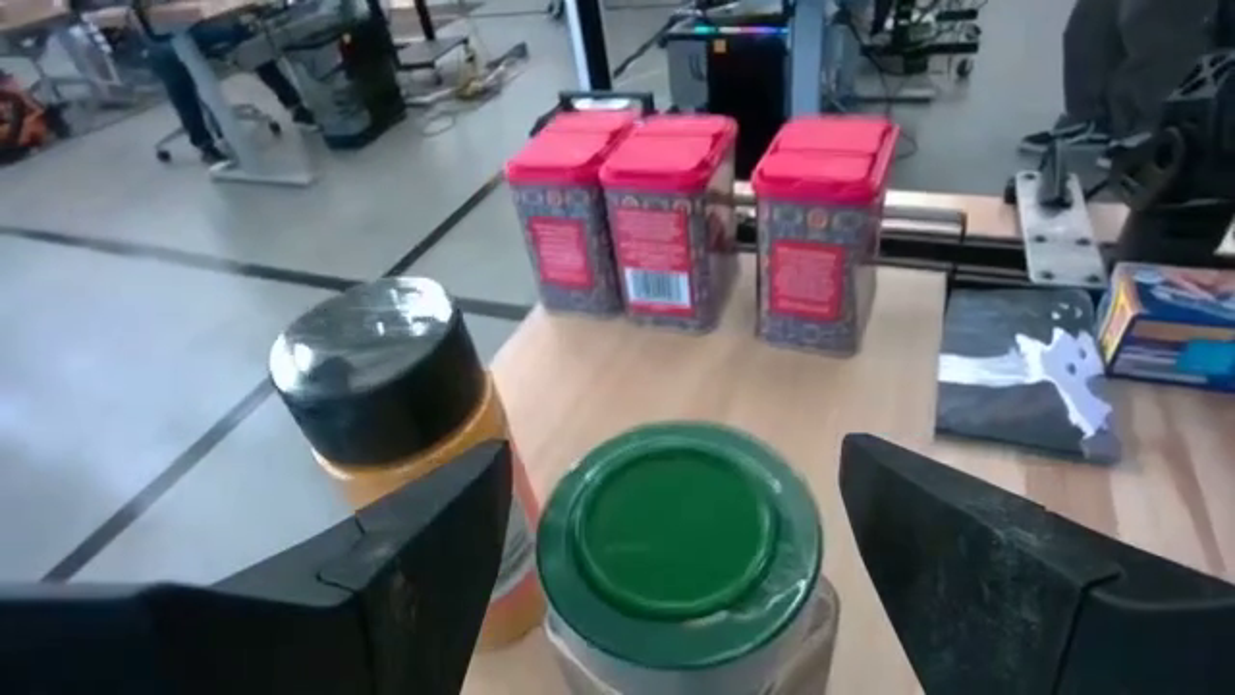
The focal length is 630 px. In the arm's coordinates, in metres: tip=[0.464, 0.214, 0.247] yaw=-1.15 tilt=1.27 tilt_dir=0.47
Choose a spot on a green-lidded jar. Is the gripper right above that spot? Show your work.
Green-lidded jar: pixel (674, 531)
Where the gripper would land: (679, 461)
Error right in the image ≈ -0.001 m
Error up in the image ≈ -0.017 m
Image right, in the arm's axes = (cos(yaw), sin(yaw)) = (cos(-1.15), sin(-1.15)) = (0.408, -0.913)
Image up, in the arm's axes = (-sin(yaw), cos(yaw)) = (0.913, 0.408)
Move = error right · image right + error up · image up = -0.001 · (0.408, -0.913) + (-0.017) · (0.913, 0.408) = (-0.016, -0.006) m
New position = tip + move = (0.464, 0.214) + (-0.016, -0.006) = (0.448, 0.208) m
Length of the move = √((-0.016)² + (-0.006)²) = 0.017 m
Lined up (within 0.02 m)? 0.017 < 0.02, so yes
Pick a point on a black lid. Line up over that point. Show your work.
Black lid: pixel (386, 417)
Where the gripper would land: (679, 461)
Error right in the image ≈ -0.063 m
Error up in the image ≈ 0.024 m
Image right, in the arm's axes = (cos(yaw), sin(yaw)) = (cos(-1.15), sin(-1.15)) = (0.408, -0.913)
Image up, in the arm's axes = (-sin(yaw), cos(yaw)) = (0.913, 0.408)
Move = error right · image right + error up · image up = -0.063 · (0.408, -0.913) + 0.024 · (0.913, 0.408) = (-0.004, 0.067) m
New position = tip + move = (0.464, 0.214) + (-0.004, 0.067) = (0.460, 0.281) m
Length of the move = √((-0.004)² + 0.067²) = 0.067 m
Lined up to begin with (within 0.02 m)? 0.067 ≥ 0.02, so no
